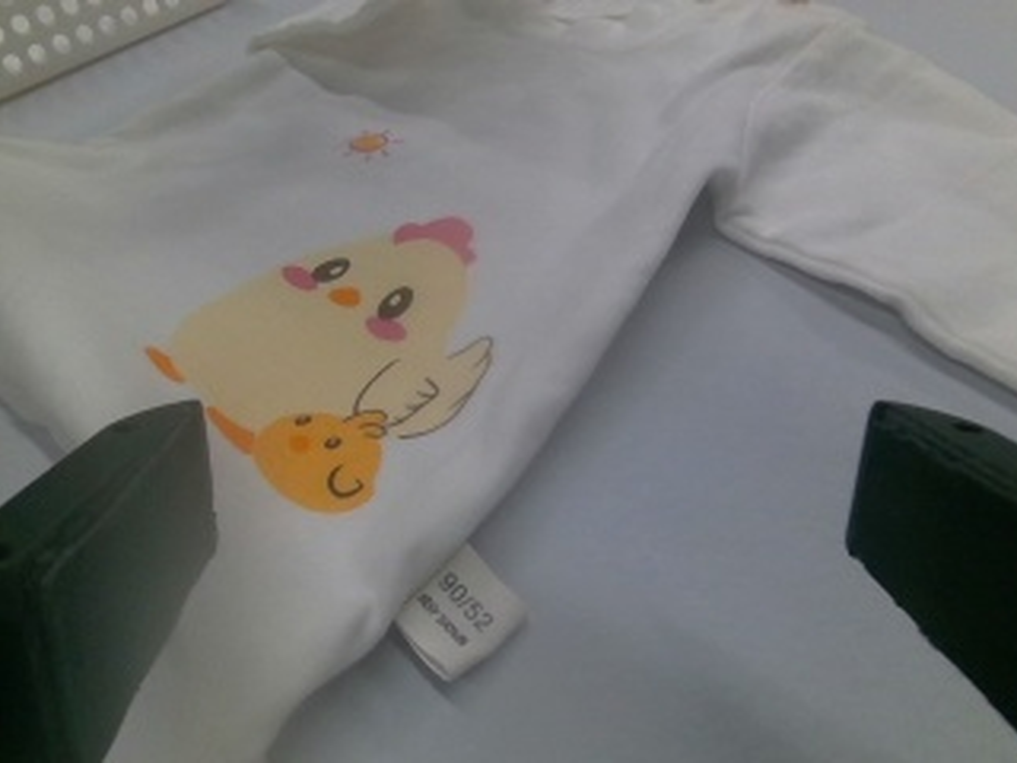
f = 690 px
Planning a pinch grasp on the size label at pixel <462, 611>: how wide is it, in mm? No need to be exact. 22
